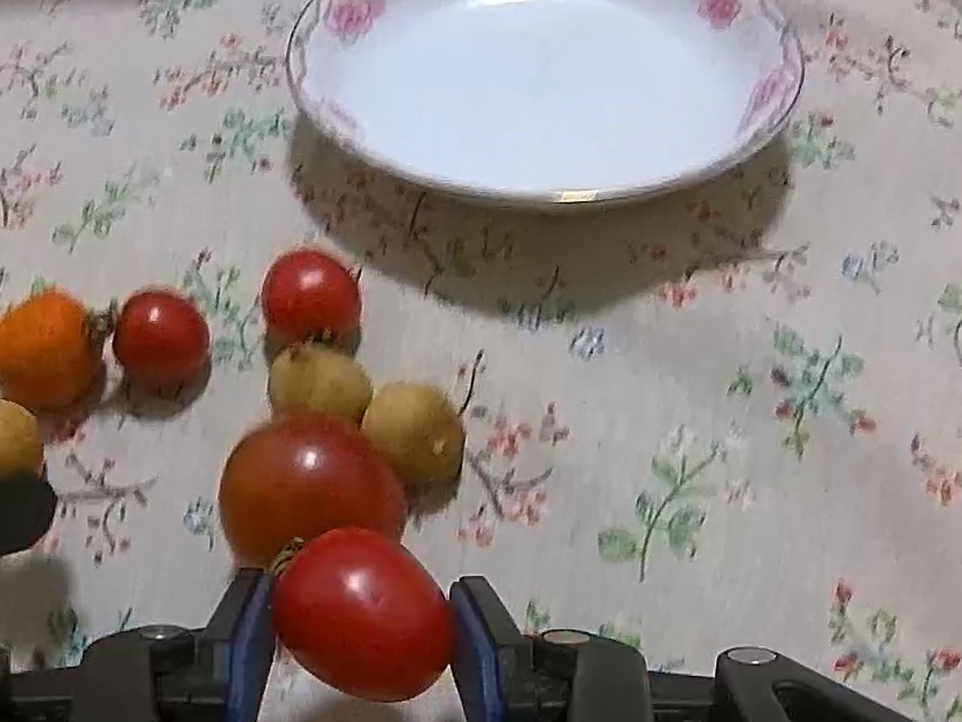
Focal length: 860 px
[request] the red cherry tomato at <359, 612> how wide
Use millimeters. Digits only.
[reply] 30
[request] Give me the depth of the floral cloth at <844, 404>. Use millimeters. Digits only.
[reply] 208
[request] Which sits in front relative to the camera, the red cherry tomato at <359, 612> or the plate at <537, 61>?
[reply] red cherry tomato
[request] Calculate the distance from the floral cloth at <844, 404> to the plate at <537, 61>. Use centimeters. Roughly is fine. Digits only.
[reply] 17
